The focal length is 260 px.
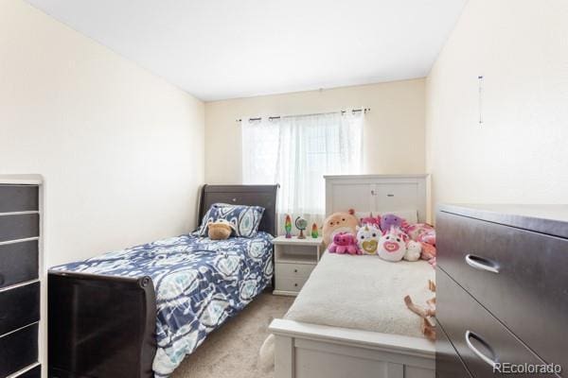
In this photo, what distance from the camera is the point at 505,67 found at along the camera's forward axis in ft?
4.19

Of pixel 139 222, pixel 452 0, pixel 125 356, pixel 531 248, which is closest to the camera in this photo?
pixel 531 248

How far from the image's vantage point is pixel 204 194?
11.7 feet

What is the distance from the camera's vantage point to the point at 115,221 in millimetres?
2320

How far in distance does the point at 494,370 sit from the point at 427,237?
1706 millimetres

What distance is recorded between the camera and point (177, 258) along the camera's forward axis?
207 centimetres

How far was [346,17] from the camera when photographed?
6.20 feet

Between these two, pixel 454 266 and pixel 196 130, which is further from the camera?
pixel 196 130

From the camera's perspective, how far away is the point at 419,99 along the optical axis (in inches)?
116

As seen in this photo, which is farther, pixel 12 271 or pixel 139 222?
pixel 139 222

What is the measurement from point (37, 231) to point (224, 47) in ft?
6.22

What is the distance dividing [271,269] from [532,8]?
2.77 m

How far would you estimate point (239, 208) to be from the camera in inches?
124

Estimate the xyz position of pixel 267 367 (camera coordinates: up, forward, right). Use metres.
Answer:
(-1.16, 1.70, -0.11)

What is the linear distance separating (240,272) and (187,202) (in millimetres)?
1482

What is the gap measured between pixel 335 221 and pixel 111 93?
2375 millimetres

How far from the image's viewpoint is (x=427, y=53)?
239 centimetres

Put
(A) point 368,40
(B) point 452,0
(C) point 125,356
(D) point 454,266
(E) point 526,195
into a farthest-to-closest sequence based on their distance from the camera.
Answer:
(A) point 368,40 → (B) point 452,0 → (C) point 125,356 → (E) point 526,195 → (D) point 454,266

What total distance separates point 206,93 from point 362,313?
312 centimetres

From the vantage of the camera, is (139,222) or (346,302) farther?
(139,222)

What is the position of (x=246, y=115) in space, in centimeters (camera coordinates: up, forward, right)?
(98, 351, -50)

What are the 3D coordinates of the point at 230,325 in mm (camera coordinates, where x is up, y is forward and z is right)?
(-1193, 2283, -466)

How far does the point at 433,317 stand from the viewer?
3.57ft
